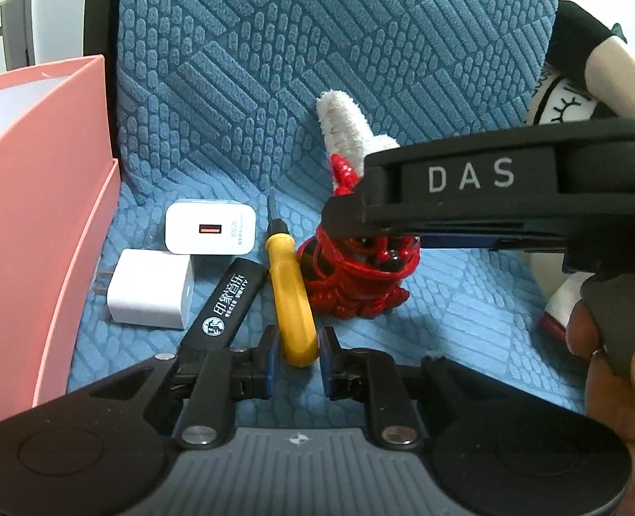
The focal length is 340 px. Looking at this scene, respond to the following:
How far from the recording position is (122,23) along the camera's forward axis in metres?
0.165

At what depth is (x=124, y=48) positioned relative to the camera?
0.177 metres

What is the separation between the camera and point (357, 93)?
0.252 m

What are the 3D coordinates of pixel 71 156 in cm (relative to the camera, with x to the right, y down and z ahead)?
(-13.8, -5.7, 15.0)

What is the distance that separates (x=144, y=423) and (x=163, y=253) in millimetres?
146

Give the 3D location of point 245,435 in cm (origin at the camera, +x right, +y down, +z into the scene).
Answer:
(-1.4, 3.5, 6.0)

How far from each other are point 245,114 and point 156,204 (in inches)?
3.92

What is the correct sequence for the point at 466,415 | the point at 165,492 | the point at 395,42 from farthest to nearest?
the point at 395,42 → the point at 466,415 → the point at 165,492

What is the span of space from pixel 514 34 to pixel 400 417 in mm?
322

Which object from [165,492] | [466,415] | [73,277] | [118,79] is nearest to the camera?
[165,492]

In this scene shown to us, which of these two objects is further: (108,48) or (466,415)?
(108,48)

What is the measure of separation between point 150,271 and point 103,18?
0.182m

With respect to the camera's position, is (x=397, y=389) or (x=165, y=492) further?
(x=397, y=389)

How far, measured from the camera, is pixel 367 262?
0.165 meters

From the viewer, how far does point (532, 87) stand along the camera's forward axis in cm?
25.4

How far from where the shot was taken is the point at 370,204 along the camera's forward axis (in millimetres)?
106

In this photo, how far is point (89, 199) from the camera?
0.599 ft

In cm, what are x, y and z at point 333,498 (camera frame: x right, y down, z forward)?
(0.3, 3.8, 4.5)

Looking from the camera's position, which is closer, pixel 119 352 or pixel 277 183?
pixel 119 352

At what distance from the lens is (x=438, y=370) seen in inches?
3.43

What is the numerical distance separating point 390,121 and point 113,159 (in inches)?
9.15

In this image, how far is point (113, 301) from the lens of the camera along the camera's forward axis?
161 mm

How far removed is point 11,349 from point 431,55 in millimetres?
331
